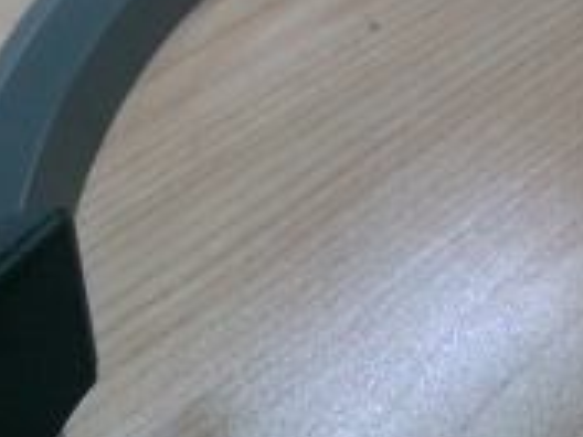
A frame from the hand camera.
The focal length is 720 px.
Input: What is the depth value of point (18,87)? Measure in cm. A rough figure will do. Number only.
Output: 14
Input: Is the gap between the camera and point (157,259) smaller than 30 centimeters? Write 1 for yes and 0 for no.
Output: 1
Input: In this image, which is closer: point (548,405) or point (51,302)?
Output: point (51,302)
